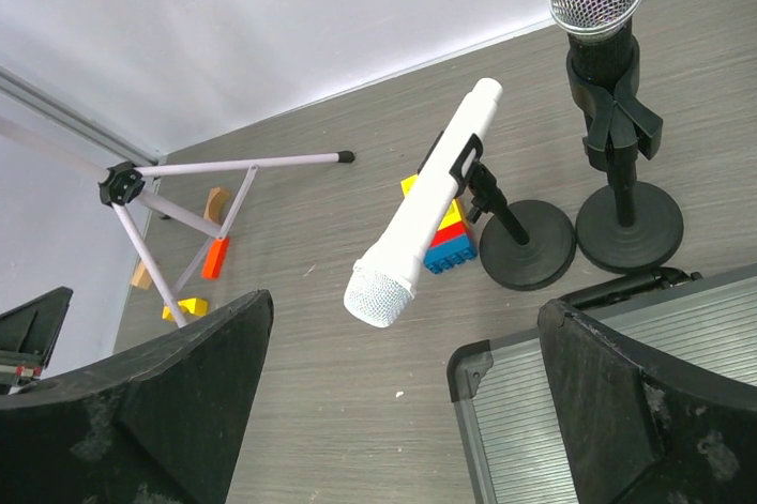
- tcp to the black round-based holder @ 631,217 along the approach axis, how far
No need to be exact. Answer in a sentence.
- The gripper's remaining advance to be level with the black round-based holder @ 631,217 is 25 centimetres.
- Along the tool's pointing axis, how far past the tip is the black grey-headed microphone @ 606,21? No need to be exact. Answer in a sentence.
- Measured along the approach axis, the fingertips are short of the black grey-headed microphone @ 606,21 by 18 centimetres.
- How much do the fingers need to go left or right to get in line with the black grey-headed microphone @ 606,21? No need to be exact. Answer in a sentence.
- I need to move sideways to line up with the black grey-headed microphone @ 606,21, and the move is 11 centimetres to the right.
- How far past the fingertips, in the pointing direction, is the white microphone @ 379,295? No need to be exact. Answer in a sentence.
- Along the tool axis, the white microphone @ 379,295 sits beyond the tool tip by 9 centimetres.
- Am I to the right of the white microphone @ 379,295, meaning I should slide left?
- yes
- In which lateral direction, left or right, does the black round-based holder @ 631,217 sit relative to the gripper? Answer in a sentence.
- The side of the gripper that the black round-based holder @ 631,217 is on is the right.
